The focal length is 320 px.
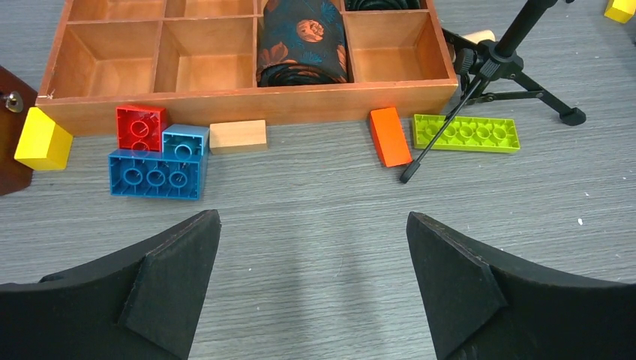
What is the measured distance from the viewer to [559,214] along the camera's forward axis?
28.6 centimetres

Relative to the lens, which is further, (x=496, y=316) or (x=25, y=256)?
(x=25, y=256)

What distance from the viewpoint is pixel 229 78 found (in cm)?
32.3

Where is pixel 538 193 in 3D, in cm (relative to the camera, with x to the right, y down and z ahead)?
(20.1, 1.2, 29.3)

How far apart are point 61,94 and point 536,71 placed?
0.463 metres

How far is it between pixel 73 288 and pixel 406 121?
294 millimetres

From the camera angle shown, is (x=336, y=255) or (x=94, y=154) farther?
(x=94, y=154)

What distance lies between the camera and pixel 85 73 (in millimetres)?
307

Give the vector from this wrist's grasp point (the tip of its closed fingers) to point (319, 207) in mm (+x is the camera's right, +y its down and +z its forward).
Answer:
(4, 4, 130)

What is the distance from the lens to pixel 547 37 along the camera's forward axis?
1.211 feet

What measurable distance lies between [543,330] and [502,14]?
42.9 cm

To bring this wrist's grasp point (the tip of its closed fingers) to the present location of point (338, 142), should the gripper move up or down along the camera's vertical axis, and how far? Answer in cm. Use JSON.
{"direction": "up", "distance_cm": 5.4}

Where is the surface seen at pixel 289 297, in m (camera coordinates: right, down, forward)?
(-0.022, 0.090, 0.250)

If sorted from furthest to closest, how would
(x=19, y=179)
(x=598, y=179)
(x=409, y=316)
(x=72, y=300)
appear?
1. (x=598, y=179)
2. (x=19, y=179)
3. (x=409, y=316)
4. (x=72, y=300)

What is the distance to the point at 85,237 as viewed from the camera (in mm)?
261

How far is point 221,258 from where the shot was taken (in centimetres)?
25.9

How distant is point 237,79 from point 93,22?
131mm

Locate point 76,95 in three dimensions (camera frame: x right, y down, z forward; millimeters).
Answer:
(-219, -78, 291)

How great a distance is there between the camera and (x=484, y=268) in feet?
0.271

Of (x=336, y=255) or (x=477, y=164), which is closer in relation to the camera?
(x=336, y=255)

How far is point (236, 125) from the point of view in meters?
0.291

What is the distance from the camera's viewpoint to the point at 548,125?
322 mm

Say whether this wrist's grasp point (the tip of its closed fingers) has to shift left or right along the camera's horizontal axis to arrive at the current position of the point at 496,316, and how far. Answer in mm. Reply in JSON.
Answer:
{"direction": "right", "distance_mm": 46}

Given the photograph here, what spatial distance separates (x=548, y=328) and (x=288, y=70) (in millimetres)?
233

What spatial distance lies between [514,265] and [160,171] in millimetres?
233

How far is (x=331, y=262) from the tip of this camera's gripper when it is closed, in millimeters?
123

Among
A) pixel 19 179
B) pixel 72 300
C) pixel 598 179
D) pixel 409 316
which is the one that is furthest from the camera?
pixel 598 179
